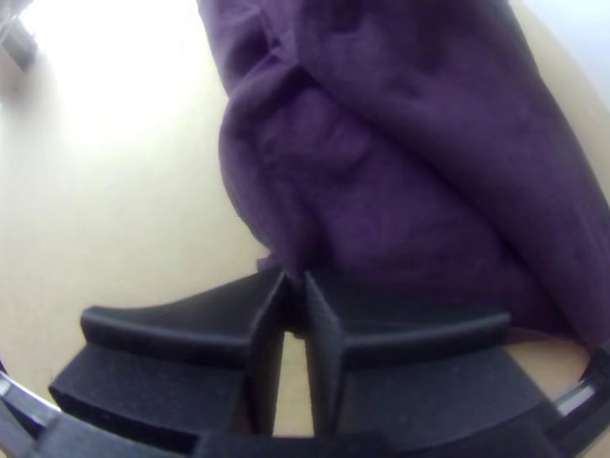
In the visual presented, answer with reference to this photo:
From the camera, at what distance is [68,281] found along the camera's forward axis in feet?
0.417

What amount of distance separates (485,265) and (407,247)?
4.0 centimetres

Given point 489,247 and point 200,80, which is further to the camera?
point 200,80

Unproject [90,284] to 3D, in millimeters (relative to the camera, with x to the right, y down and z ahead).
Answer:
(-118, 35, 128)

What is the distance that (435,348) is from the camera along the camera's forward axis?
0.040m

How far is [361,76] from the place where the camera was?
0.374 feet

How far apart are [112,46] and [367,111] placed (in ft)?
0.731

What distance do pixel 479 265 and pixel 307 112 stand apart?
0.104m

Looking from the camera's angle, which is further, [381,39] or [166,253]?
[166,253]

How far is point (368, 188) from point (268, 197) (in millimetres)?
42

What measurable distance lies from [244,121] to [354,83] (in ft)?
0.177

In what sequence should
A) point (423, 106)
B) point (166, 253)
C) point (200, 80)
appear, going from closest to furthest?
point (423, 106) → point (166, 253) → point (200, 80)

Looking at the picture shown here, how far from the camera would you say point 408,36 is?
0.111 m

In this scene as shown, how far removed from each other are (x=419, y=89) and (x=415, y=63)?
0.049 ft

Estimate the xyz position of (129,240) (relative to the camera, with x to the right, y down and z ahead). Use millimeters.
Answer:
(-94, 9, 136)

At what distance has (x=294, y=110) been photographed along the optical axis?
0.126m

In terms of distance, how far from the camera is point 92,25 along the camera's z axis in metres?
0.179

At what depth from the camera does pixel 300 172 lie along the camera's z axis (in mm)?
124

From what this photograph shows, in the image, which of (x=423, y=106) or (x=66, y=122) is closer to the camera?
(x=423, y=106)

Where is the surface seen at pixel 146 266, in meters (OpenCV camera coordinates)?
(-0.081, 0.021, 0.133)

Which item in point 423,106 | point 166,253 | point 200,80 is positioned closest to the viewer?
point 423,106

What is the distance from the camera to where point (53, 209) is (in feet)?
0.446

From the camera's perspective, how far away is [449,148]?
4.29 inches
